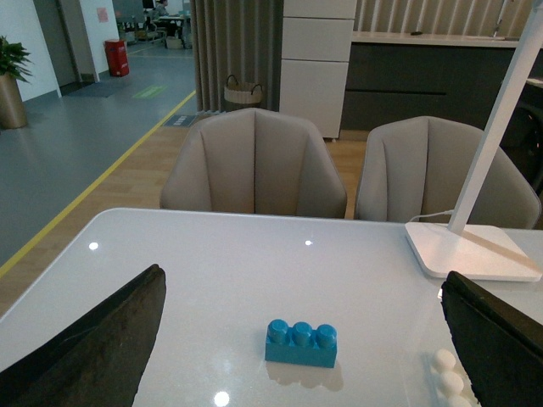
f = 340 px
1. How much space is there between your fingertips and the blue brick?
38.1 centimeters
